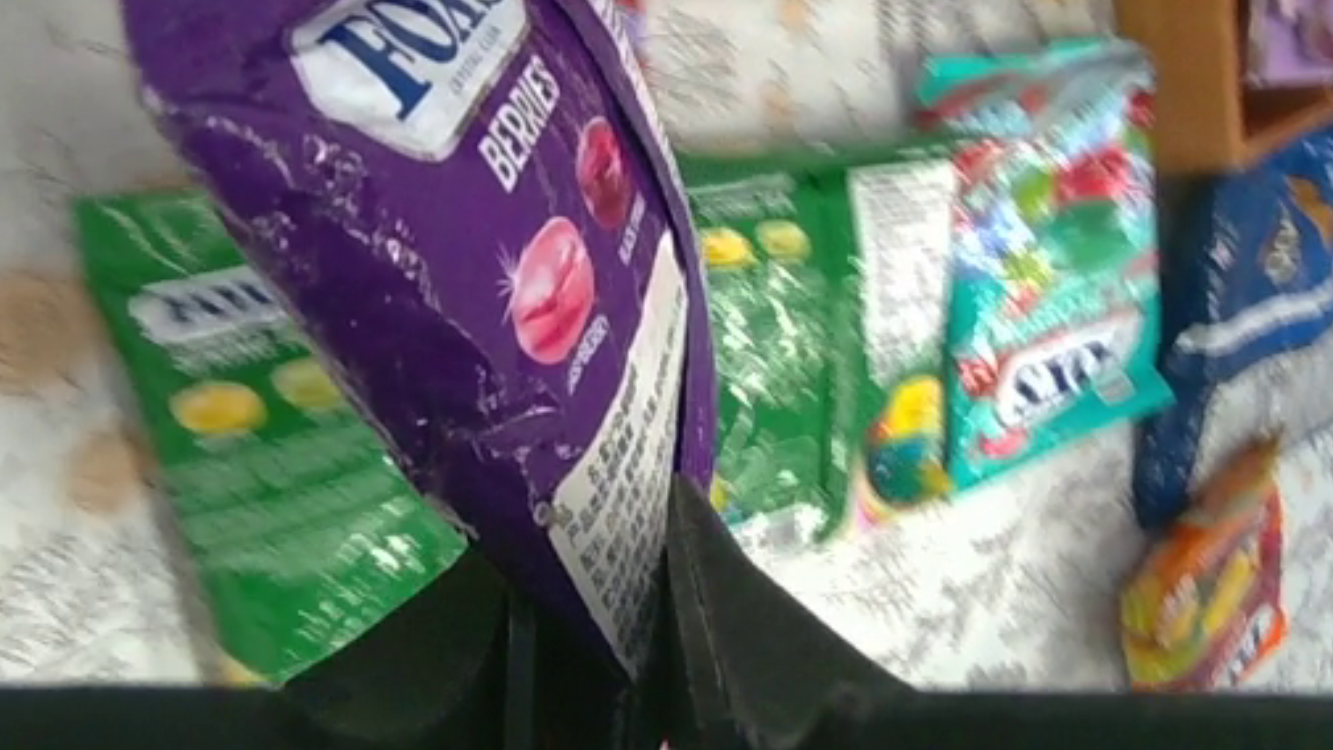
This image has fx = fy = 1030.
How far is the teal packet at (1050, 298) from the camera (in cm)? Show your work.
Real size ~ 16.5 cm
Opposite edges: (1032, 57), (1062, 441)
Apparent size = sqrt((1062 - 1032)**2 + (441 - 57)**2) = 385 px
Distance = focal length * real size / apparent size = 1030 * 16.5 / 385 = 44.1 cm
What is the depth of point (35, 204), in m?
0.238
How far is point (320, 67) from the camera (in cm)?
7.1
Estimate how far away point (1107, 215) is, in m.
0.420
